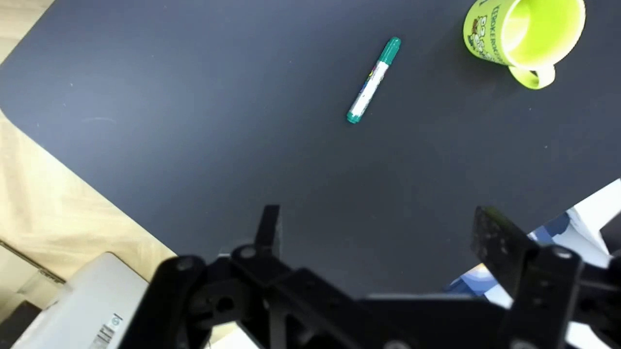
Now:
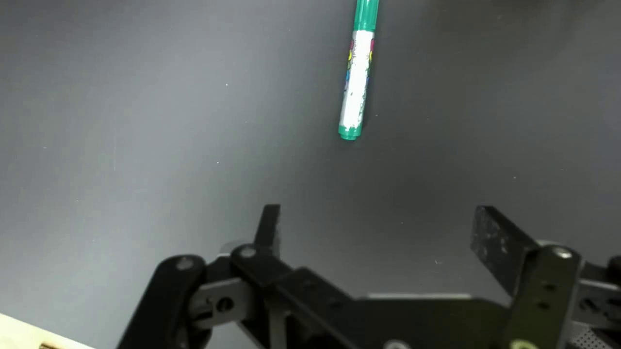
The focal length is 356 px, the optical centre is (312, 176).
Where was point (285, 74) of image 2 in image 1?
[328, 69]
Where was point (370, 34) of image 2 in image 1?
[387, 65]
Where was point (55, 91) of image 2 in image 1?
[178, 24]
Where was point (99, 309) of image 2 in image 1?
[137, 181]
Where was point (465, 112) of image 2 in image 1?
[421, 130]
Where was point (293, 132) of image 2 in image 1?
[318, 105]
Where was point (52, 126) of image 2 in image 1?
[164, 45]
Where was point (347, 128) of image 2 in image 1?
[354, 114]
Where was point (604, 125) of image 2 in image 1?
[491, 164]
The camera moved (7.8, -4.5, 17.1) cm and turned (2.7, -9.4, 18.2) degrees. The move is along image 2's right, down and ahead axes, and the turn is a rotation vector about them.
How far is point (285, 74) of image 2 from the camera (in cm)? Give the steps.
In image 1: (328, 69)
Lens distortion: small
Without the rotation = (328, 69) rotated by (-2.7, 9.4, -18.2) degrees = (354, 77)
Disparity in x = 354 - 285 = 69 px
Pixels from centre = 354 - 312 = 42 px
Depth = (focal length * move right - pixels from centre * move ahead) / disparity = (356 * 7.8 - 42 * 17.1) / 69 = (2776.8 - 718.2) / 69 = 2058.6 / 69 = 29.8 cm
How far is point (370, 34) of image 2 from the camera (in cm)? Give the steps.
In image 1: (387, 65)
Lens distortion: small
Without the rotation = (387, 65) rotated by (-2.7, 9.4, -18.2) degrees = (410, 51)
Disparity in x = 410 - 370 = 40 px
Pixels from centre = 410 - 312 = 98 px
Depth = (focal length * move right - pixels from centre * move ahead) / disparity = (356 * 7.8 - 98 * 17.1) / 40 = (2776.8 - 1675.8) / 40 = 1101 / 40 = 27.5 cm
